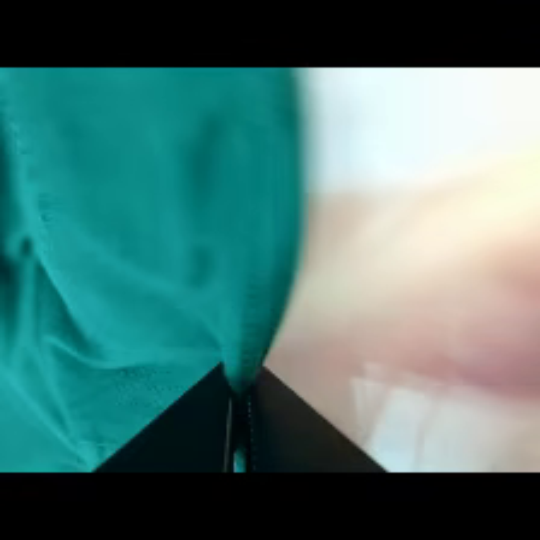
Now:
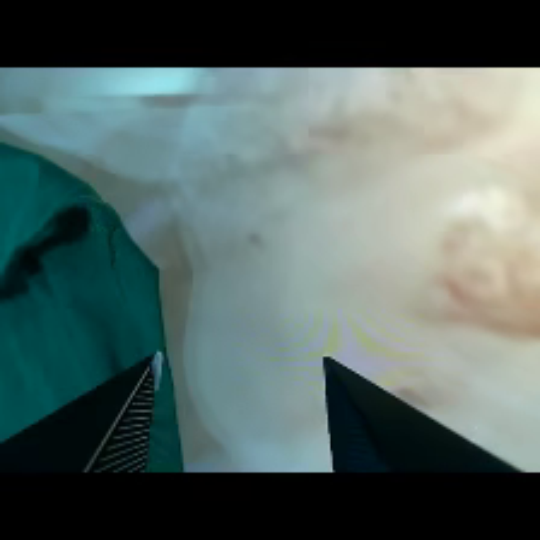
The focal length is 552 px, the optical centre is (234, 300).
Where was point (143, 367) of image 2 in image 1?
on the gripper
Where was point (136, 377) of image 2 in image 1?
on the gripper
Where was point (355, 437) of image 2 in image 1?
on the gripper
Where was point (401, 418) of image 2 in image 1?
on the gripper
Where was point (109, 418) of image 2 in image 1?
on the gripper
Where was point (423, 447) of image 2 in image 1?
on the gripper
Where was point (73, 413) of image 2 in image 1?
on the gripper
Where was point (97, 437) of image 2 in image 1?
on the gripper
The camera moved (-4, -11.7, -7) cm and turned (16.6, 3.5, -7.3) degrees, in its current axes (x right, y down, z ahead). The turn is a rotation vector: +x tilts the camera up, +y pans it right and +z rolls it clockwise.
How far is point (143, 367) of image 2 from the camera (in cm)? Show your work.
Same point in image 1: it moves with the camera, so can't triangulate
Estimated depth ≈ 15.1 cm
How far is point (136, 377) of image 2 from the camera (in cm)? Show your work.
Same point in image 1: it moves with the camera, so can't triangulate
Estimated depth ≈ 14.3 cm
